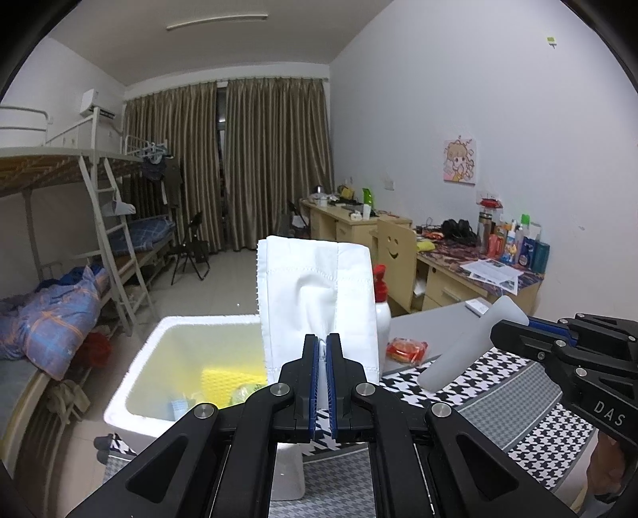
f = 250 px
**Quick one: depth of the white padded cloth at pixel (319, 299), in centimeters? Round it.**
14

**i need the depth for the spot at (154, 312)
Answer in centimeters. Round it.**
180

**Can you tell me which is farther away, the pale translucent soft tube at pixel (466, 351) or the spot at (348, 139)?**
spot at (348, 139)

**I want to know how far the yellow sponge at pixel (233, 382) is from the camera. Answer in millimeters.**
288

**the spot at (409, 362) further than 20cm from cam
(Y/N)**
Y

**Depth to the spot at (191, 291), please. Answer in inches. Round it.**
93

